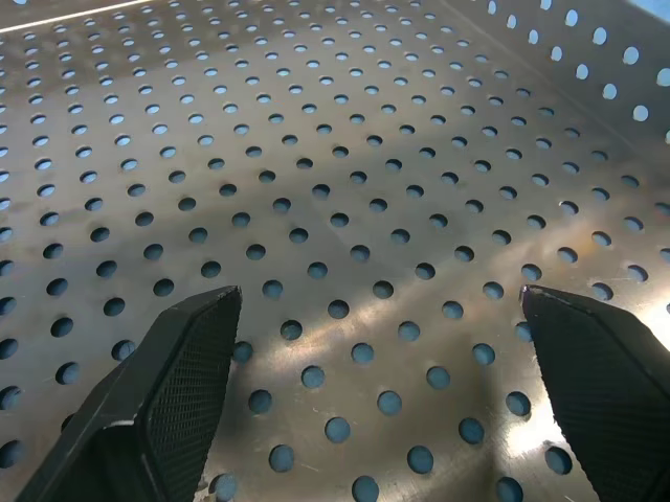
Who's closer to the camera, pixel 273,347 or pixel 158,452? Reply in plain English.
I'd say pixel 158,452.
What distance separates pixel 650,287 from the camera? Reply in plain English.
Roughly 131 millimetres.
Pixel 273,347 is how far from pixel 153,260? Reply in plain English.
About 51 millimetres.
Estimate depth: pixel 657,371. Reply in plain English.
Pixel 657,371 sits about 61 millimetres away.
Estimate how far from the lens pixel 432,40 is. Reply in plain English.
I'd say 207 millimetres.
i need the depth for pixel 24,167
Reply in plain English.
156 millimetres.
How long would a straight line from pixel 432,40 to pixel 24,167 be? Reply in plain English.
Around 190 millimetres, point to point.
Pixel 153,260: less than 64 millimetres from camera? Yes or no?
no
